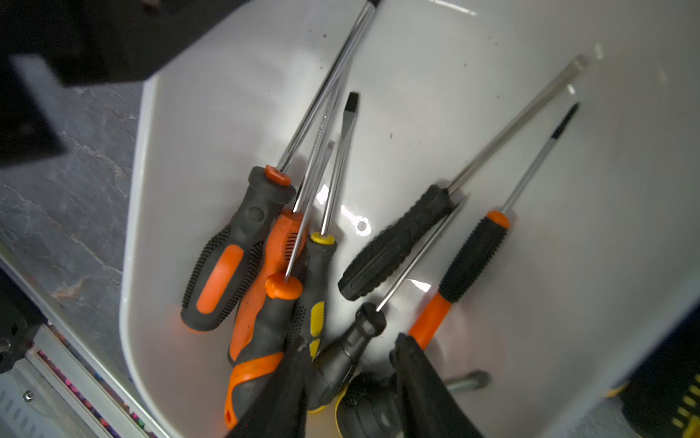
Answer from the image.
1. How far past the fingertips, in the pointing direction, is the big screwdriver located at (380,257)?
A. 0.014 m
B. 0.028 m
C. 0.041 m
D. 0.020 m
C. 0.041 m
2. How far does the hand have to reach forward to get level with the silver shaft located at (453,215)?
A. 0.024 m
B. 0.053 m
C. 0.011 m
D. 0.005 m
B. 0.053 m
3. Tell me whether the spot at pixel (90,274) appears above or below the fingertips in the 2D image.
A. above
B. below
A. above
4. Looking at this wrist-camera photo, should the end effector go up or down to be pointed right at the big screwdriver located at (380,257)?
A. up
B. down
A. up
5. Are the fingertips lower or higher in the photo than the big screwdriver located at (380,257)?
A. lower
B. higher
A. lower
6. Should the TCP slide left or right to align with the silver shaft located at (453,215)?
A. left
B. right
B. right
